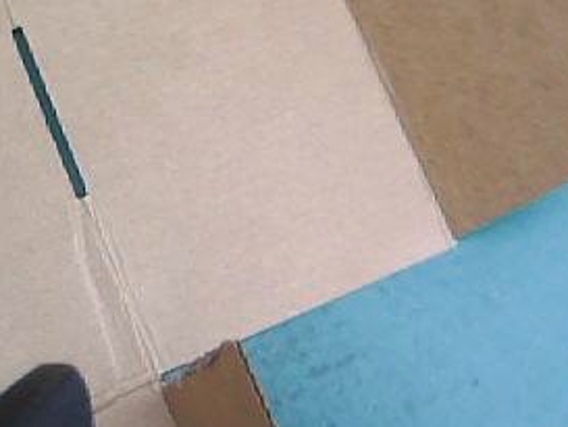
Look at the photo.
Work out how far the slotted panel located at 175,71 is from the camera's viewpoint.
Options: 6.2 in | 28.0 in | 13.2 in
13.2 in
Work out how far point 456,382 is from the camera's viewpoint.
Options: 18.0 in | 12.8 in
12.8 in
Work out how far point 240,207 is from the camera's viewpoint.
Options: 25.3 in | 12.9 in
12.9 in
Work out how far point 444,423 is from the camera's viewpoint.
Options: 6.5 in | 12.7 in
12.7 in
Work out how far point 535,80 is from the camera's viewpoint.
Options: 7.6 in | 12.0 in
12.0 in
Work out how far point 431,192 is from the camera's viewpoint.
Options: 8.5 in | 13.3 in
13.3 in
